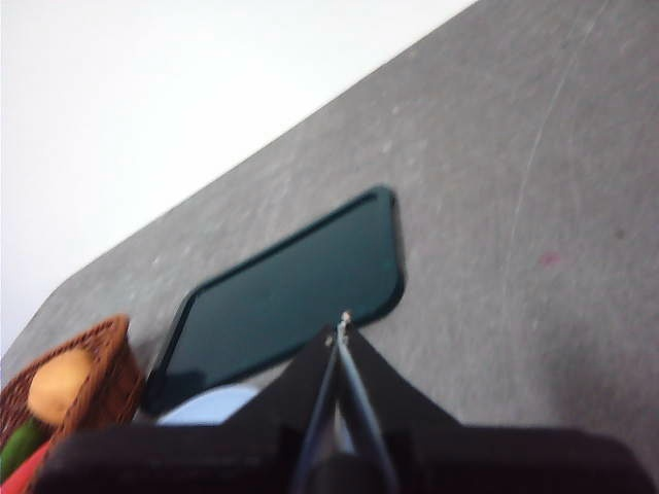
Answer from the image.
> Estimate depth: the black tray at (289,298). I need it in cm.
It's about 39 cm away.
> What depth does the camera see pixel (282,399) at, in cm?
The camera is 9 cm from pixel (282,399).
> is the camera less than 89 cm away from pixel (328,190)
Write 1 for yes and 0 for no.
1
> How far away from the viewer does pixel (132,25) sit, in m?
0.70 m or so.
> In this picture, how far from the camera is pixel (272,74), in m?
The depth is 0.73 m.
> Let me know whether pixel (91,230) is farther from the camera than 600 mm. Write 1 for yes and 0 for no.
1
